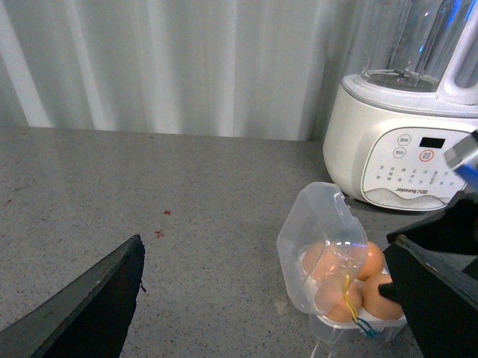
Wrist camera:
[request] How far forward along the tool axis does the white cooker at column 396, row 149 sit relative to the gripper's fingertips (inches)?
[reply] 11.6 in
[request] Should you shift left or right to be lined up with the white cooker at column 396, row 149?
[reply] right
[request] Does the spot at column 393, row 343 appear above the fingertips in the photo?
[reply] no
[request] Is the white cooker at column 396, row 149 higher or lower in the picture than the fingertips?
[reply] higher
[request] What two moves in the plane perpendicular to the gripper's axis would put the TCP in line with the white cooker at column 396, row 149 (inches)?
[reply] right 8.1 in, down 3.6 in
